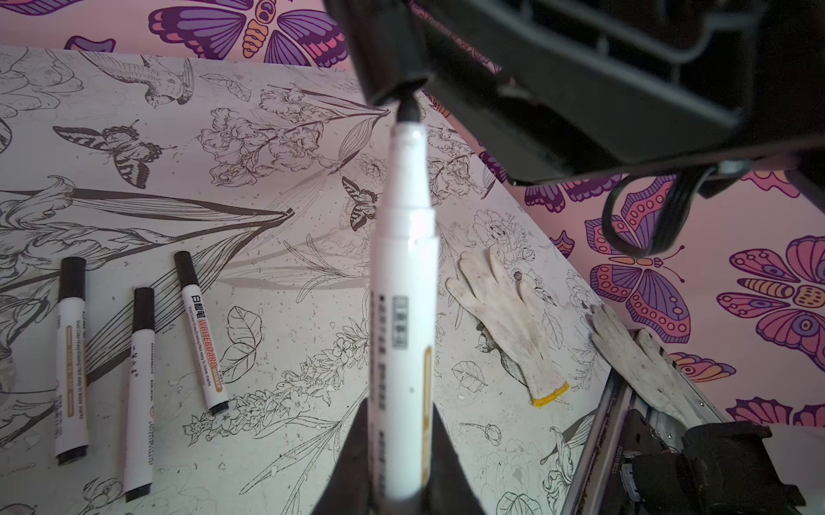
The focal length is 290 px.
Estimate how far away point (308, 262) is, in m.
0.33
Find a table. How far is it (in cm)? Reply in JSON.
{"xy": [267, 267], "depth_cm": 30.5}
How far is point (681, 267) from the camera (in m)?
0.51
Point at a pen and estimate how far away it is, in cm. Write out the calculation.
Location: (404, 289)
Edge pixels: (370, 303), (436, 305)
Size in pixels = sqrt((436 - 370)^2 + (305 - 303)^2) = 66 px
Actual size: about 1.3 cm
Distance = focal length * actual size / size in pixels = 290 * 1.3 / 66 = 5.7 cm
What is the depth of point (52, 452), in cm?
18.2
